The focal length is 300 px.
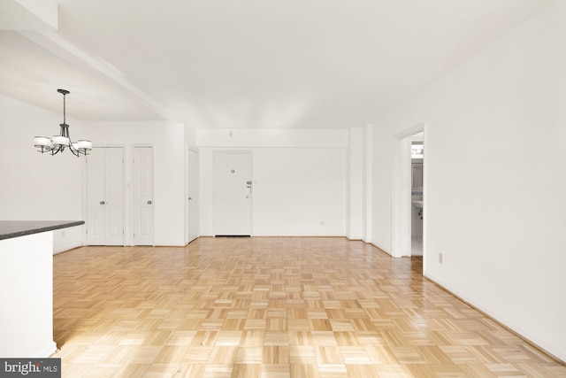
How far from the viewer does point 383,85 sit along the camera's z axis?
4016 mm

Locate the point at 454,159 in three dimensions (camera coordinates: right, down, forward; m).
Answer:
(1.92, -0.33, 3.42)

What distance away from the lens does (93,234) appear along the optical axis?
6160mm

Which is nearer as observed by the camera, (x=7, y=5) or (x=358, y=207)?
(x=7, y=5)

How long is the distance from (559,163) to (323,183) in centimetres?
523

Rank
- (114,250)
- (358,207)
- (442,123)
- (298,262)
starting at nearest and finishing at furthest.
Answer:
(442,123) → (298,262) → (114,250) → (358,207)

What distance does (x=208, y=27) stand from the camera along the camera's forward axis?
8.36ft

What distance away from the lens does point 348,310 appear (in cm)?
292

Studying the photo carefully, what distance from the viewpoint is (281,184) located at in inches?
285

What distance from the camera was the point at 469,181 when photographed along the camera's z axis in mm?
3146

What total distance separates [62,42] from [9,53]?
64 cm

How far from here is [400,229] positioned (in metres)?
5.17

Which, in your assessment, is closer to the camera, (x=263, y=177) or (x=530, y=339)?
(x=530, y=339)

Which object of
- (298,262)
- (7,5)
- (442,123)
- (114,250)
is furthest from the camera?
(114,250)

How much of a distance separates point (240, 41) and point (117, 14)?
100cm

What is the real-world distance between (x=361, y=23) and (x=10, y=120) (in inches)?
198

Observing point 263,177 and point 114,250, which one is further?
point 263,177

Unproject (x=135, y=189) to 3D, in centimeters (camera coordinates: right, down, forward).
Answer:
(-295, 2, 609)

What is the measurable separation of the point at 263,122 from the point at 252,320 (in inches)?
174

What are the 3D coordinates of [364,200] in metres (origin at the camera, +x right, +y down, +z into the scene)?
(1.76, 0.25, 6.56)

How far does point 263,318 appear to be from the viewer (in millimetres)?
2738

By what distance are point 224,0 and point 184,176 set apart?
4.38m

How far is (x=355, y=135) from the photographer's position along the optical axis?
684cm
